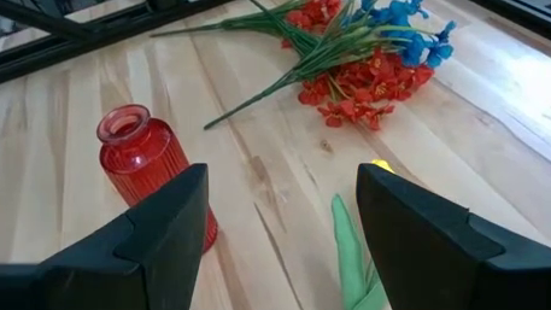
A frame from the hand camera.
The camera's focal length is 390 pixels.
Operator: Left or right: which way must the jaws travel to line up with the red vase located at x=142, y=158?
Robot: left
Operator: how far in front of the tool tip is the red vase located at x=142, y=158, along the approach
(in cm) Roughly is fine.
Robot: 12 cm
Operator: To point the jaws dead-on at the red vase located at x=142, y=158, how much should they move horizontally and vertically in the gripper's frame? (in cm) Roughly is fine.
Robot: 8 cm left and 6 cm down
